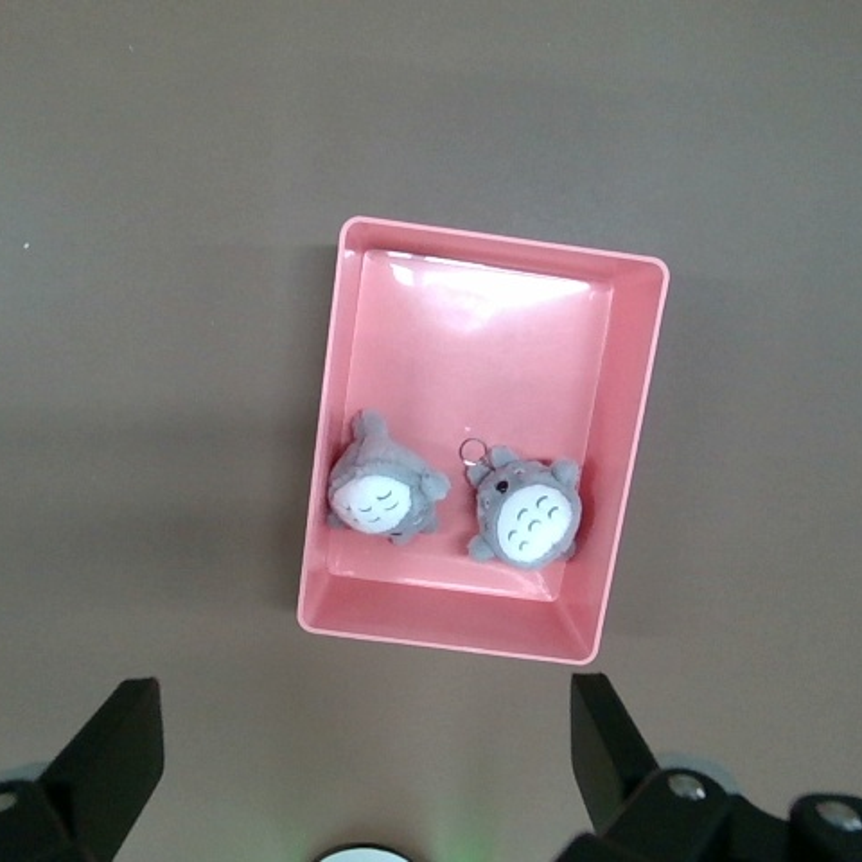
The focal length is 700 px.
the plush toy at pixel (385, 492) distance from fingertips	39.1 centimeters
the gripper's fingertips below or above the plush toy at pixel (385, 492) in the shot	below
